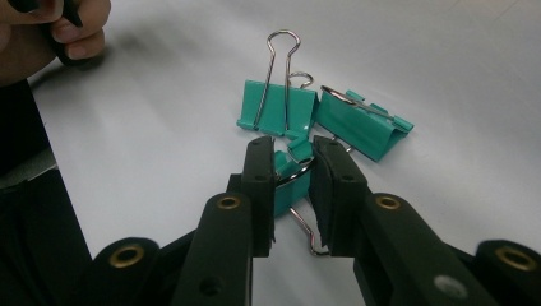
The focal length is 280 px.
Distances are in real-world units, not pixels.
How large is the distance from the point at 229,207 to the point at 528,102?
166 mm

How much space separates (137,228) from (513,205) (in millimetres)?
171

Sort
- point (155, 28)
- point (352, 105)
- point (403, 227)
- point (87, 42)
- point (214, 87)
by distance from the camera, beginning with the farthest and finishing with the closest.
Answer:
1. point (155, 28)
2. point (87, 42)
3. point (214, 87)
4. point (352, 105)
5. point (403, 227)

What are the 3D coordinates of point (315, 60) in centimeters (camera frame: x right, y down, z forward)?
(3.2, -6.4, 19.1)

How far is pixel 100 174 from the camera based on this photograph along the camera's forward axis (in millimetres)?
164

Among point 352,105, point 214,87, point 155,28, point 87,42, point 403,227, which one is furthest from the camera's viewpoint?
point 155,28

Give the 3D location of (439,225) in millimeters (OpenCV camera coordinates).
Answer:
(71, 30, 116)

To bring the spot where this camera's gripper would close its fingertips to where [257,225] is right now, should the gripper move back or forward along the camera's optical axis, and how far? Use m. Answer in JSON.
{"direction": "back", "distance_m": 0.035}

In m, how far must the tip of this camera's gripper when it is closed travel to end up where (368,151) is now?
0.045

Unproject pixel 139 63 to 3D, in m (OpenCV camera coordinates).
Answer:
(-0.107, -0.074, 0.227)

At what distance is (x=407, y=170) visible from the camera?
0.433 feet

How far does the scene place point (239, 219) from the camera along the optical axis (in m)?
0.065

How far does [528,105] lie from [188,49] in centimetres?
22.5

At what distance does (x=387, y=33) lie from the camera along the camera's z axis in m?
0.194

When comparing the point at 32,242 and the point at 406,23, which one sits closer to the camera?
the point at 406,23

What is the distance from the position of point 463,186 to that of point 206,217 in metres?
0.116

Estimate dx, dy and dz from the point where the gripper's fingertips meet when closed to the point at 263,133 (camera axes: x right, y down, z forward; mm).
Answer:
(-13, -18, 48)

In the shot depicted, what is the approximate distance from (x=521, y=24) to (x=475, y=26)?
2.5 cm

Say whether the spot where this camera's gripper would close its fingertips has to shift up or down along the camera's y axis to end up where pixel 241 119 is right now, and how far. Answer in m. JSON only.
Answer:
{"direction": "up", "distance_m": 0.026}

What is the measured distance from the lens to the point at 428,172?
0.130m

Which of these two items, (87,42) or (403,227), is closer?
(403,227)

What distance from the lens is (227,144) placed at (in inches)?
6.31

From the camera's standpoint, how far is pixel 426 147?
137 millimetres

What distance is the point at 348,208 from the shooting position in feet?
0.248

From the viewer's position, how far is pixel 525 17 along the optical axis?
179 mm

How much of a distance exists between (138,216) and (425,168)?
5.67 inches

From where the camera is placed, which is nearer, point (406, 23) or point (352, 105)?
point (352, 105)
